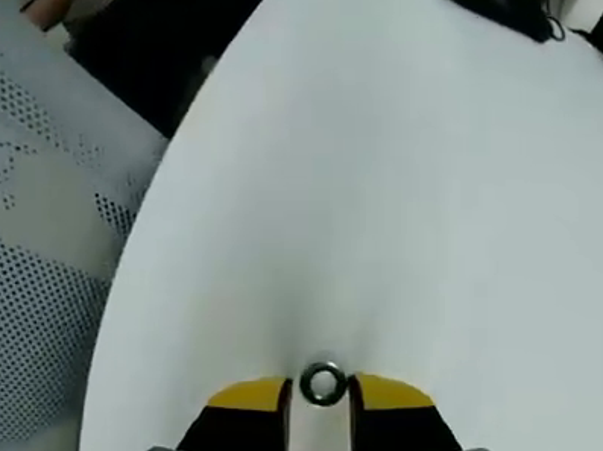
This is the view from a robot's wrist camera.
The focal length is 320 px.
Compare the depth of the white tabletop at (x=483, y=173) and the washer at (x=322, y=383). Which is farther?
the white tabletop
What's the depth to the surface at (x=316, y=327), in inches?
approx. 5.1 in
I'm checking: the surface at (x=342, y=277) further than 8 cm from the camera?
yes
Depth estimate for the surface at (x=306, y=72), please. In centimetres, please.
approx. 17.5 cm
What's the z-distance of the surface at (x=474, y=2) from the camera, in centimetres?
approx. 19.4 cm
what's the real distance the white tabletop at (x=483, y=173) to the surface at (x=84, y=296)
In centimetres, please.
approx. 23.1 cm
